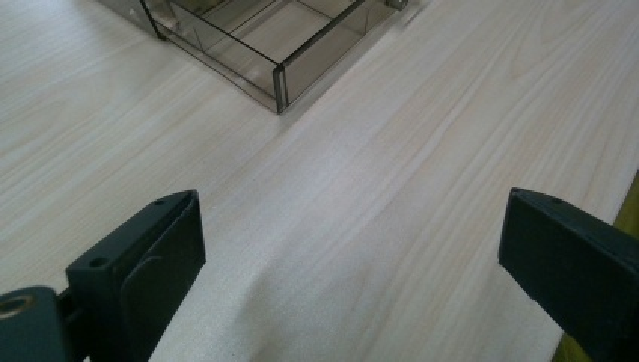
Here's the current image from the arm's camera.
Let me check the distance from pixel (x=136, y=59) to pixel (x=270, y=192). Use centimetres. roughly 12.2 cm
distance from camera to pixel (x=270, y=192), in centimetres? roughly 15.5 cm
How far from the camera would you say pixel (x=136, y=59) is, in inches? roughly 7.6 in
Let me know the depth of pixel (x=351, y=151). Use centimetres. roughly 16.5 cm
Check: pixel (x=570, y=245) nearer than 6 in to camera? yes
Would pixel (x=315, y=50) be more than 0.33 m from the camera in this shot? no
